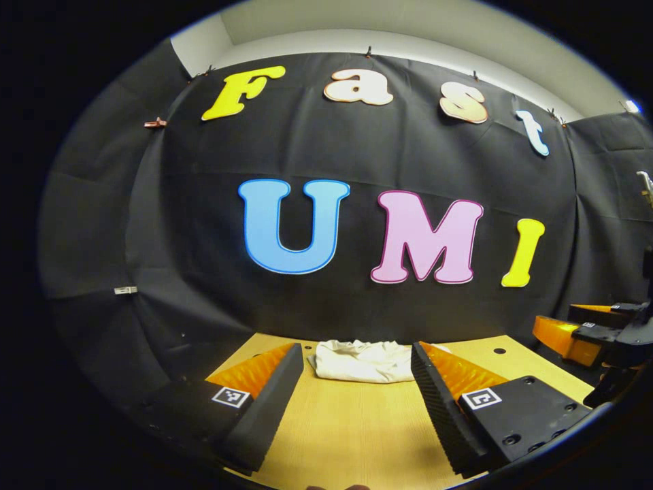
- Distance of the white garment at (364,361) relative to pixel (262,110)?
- roughly 1.013 m
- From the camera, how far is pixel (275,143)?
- roughly 0.623 m
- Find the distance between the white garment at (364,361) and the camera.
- roughly 0.588 m
